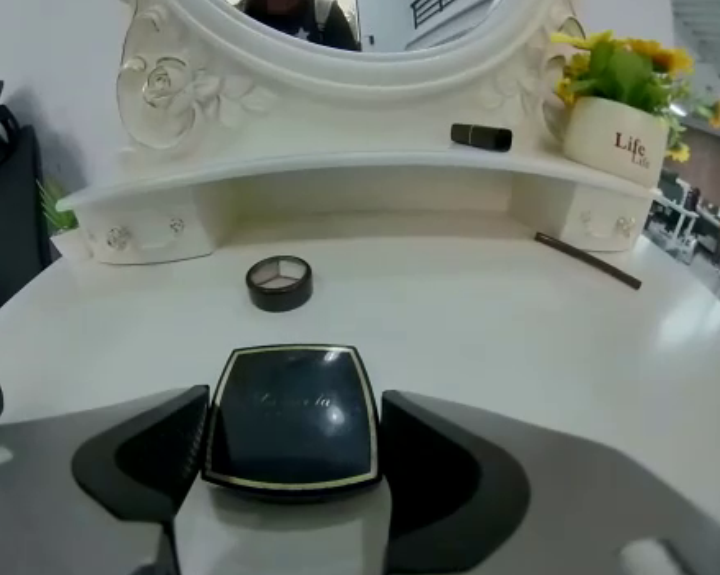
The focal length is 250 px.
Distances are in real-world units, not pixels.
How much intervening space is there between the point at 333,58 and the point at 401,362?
0.940ft

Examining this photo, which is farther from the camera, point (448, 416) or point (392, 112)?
point (392, 112)

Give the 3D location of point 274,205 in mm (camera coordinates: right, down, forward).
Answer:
(-106, -105, 291)

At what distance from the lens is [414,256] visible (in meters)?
0.229

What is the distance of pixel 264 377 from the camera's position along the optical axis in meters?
0.103

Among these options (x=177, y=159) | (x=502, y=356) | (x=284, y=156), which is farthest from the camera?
(x=177, y=159)

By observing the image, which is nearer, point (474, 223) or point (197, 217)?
point (197, 217)

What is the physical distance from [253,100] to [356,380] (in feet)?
0.987

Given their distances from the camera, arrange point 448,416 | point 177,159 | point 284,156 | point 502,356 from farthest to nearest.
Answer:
point 177,159, point 284,156, point 502,356, point 448,416

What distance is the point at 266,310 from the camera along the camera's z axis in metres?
0.161

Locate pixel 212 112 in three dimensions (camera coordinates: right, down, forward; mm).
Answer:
(-163, -209, 216)

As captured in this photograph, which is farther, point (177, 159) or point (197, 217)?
point (177, 159)

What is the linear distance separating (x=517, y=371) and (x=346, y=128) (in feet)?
0.918

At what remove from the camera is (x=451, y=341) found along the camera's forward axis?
0.151 metres

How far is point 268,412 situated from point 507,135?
0.893 feet

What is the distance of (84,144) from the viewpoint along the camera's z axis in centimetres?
23.4

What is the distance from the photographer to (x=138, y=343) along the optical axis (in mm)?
125

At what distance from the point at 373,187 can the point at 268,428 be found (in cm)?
28.4

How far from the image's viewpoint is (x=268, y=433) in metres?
0.092

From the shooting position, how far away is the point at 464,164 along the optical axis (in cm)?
19.2

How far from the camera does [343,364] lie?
0.114 metres

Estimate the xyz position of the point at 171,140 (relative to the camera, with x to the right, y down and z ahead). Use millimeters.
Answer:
(-226, -187, 219)

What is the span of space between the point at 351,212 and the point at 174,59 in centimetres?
28.7
